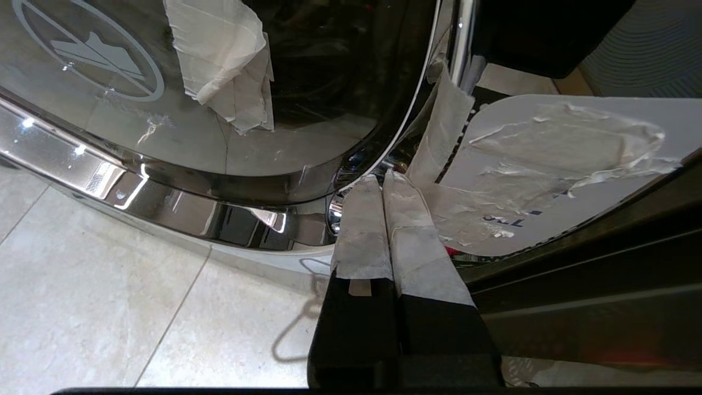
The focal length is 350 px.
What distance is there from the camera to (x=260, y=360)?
0.612 metres

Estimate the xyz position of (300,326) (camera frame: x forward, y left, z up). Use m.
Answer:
(0.642, 0.091, -0.236)

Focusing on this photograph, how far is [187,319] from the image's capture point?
62.4 cm

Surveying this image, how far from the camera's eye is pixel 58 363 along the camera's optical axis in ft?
1.892

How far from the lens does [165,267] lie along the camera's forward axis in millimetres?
654

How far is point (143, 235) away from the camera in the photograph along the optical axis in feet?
2.206

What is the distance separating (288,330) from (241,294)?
10.9 cm

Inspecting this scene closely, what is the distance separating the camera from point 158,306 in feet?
2.060

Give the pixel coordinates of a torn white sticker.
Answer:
[549,161]

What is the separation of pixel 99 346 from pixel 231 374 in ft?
0.743

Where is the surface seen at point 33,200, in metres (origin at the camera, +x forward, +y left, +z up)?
(0.672, 0.607, -0.009)

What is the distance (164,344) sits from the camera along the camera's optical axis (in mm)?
605

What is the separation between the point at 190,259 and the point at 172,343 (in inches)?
5.77

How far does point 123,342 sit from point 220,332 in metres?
0.160

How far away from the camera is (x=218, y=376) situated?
0.595 meters
